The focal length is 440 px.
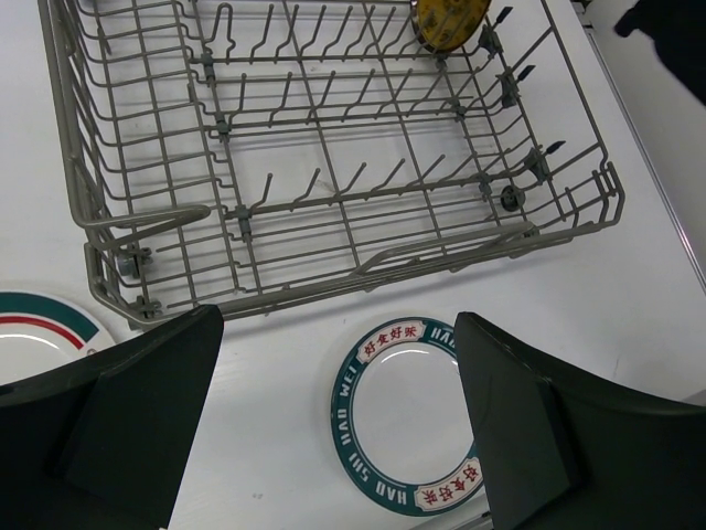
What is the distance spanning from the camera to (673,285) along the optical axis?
65.0cm

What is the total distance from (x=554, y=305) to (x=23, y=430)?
60.0 centimetres

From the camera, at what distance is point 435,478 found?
45.3 centimetres

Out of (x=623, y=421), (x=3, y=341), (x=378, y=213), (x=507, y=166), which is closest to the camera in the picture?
(x=623, y=421)

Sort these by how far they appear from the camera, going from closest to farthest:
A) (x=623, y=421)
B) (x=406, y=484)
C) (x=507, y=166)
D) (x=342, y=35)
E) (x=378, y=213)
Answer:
(x=623, y=421)
(x=406, y=484)
(x=378, y=213)
(x=342, y=35)
(x=507, y=166)

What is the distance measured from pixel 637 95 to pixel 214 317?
899mm

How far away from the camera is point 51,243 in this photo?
41.1 centimetres

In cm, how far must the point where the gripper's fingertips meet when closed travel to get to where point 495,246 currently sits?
28.3

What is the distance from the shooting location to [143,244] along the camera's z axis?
16.54 inches

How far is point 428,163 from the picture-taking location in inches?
22.00

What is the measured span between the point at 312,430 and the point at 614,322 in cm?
44.2

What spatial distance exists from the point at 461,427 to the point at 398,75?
44.7cm

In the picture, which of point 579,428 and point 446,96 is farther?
point 446,96

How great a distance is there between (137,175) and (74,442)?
41.4 cm

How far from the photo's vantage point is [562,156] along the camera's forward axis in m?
0.654

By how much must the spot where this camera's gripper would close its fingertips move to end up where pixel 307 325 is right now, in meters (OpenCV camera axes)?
(-0.043, 0.044, 0.317)

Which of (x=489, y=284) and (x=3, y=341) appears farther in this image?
(x=489, y=284)

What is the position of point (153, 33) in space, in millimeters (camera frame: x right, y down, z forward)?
(-222, -262, 479)

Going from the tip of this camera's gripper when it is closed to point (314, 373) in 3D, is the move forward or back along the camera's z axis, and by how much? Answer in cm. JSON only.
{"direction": "forward", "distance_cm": 30.5}

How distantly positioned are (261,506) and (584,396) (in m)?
0.408

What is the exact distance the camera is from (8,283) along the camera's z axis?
1.280 feet

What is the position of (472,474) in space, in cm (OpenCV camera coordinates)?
(12.7, 21.8, 45.7)

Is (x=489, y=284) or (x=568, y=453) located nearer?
(x=568, y=453)

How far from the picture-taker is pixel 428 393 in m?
0.478

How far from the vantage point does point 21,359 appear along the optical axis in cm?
37.4

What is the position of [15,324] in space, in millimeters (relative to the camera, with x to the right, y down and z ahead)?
(-297, 49, 377)

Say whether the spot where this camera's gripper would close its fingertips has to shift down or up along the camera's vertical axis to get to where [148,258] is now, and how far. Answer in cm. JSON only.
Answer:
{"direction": "up", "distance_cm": 2.6}
